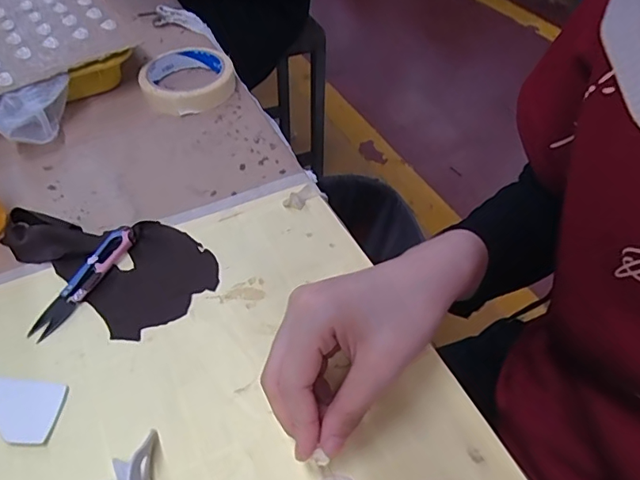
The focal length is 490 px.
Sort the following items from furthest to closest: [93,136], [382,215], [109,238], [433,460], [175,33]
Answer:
[382,215], [175,33], [93,136], [109,238], [433,460]

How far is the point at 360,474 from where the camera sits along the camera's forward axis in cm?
27.5

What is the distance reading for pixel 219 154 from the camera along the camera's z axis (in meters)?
0.449

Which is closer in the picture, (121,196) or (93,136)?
(121,196)

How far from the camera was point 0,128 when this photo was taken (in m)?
0.413

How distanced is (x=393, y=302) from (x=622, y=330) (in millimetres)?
133

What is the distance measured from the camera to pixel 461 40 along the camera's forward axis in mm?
2194

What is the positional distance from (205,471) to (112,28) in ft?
1.488

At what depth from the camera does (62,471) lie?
266 millimetres

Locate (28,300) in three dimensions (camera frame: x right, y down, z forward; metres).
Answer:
(-0.207, 0.043, 0.339)

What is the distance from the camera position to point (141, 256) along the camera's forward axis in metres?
0.365

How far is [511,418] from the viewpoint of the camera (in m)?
0.387

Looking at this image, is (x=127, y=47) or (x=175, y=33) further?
(x=175, y=33)

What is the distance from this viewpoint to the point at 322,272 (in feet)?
1.193

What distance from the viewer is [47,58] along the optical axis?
1.533 feet

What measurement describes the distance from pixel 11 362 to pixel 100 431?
84mm

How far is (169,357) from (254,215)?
0.445 ft

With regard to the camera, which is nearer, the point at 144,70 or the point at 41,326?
the point at 41,326

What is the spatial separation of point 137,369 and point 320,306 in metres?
0.137

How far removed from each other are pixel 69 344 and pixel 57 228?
9.8 cm

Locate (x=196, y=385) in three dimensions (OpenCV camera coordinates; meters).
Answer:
(-0.078, 0.090, 0.303)

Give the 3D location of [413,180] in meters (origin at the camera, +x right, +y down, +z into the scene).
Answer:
(0.284, -0.183, 1.527)

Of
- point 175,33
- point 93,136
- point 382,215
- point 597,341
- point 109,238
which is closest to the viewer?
point 597,341
